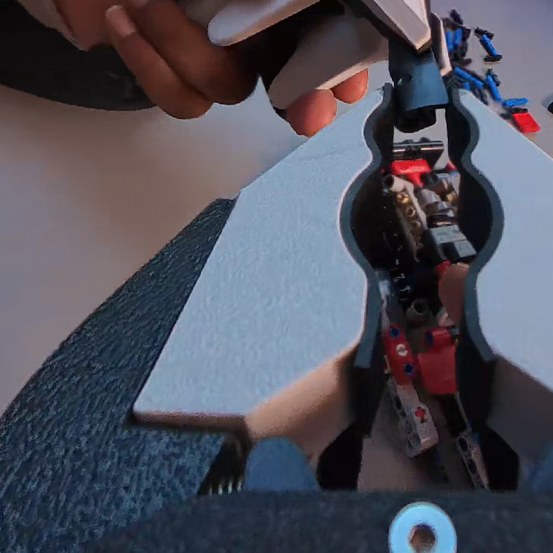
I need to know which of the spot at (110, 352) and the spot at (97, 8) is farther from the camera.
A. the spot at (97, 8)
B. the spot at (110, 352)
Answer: A. the spot at (97, 8)
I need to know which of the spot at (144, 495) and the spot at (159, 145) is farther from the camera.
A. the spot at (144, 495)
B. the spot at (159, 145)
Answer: B. the spot at (159, 145)
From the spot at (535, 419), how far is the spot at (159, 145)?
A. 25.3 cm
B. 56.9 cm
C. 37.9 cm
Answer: A. 25.3 cm
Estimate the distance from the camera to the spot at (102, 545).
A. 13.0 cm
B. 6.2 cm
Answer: B. 6.2 cm
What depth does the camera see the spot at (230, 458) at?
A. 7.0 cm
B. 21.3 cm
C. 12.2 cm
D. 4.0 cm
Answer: A. 7.0 cm
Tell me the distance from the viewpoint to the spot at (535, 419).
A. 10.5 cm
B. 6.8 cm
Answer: B. 6.8 cm
